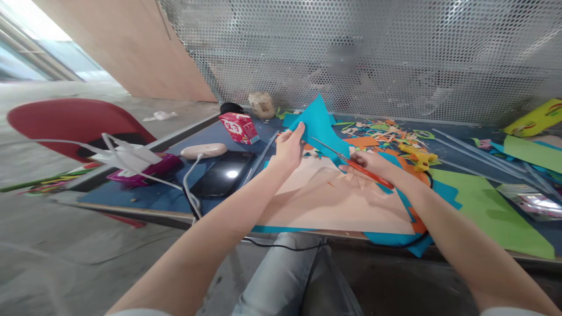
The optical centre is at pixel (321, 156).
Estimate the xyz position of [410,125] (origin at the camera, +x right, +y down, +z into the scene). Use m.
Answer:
(0.380, -0.173, 0.592)

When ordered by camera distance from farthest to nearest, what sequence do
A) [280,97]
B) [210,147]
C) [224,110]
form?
[280,97]
[224,110]
[210,147]

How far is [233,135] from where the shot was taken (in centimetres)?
41.0

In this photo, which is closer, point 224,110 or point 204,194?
point 204,194

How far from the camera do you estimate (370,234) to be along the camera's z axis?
0.764 feet

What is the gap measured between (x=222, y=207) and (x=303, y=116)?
0.234 meters

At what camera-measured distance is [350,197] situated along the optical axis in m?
0.281

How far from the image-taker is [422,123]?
61.7 cm

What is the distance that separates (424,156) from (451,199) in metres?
0.152

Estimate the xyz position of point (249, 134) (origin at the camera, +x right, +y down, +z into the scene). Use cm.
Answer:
(-20.8, -8.5, 40.6)

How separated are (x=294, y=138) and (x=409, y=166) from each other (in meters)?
0.317

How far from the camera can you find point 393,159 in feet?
1.308

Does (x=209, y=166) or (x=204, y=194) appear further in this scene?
(x=209, y=166)

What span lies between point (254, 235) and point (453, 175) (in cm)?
113.7

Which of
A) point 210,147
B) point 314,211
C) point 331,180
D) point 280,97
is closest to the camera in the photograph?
point 314,211

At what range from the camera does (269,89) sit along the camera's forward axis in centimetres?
58.5

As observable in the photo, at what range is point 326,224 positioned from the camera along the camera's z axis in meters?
0.238

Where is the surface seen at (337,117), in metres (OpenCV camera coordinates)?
(0.072, -0.234, 0.631)

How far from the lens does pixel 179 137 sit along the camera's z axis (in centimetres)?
47.2

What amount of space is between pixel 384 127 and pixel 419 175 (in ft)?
0.927

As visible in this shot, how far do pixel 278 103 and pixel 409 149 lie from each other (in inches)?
22.02

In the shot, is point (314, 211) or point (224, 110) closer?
point (314, 211)

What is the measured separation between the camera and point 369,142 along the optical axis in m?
0.456
